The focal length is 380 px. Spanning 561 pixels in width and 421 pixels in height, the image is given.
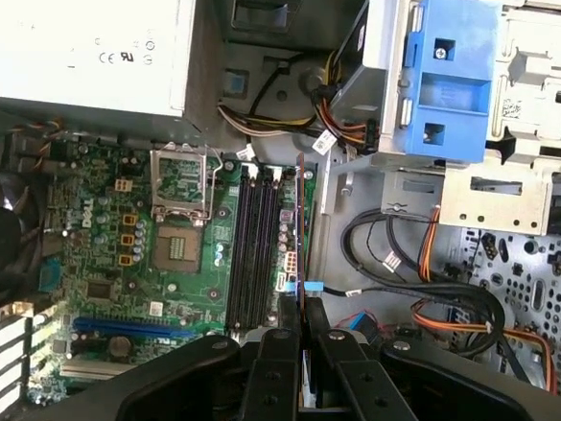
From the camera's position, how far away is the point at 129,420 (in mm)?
81

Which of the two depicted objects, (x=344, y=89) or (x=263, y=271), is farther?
(x=263, y=271)

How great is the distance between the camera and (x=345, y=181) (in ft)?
1.195

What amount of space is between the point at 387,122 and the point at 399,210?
127 millimetres

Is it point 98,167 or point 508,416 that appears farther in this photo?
point 98,167

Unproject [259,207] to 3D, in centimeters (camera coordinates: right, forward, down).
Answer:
(-1.9, 34.1, -0.3)

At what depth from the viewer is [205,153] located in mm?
318

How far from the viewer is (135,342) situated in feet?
1.143

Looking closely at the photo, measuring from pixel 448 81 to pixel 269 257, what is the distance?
0.207 metres

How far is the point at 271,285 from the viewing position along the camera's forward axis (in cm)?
35.1

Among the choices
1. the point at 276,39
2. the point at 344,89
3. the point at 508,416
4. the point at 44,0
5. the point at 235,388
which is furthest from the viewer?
the point at 276,39

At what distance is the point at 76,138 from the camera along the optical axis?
0.342 metres

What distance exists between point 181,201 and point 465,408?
0.289 m

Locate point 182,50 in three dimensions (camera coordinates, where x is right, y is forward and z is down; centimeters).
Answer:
(-5.2, 19.9, -8.5)

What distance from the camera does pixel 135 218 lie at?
1.104 ft

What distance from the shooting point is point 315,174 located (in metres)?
0.350

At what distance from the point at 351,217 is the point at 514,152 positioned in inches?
7.01

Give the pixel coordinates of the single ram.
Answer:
(301, 215)
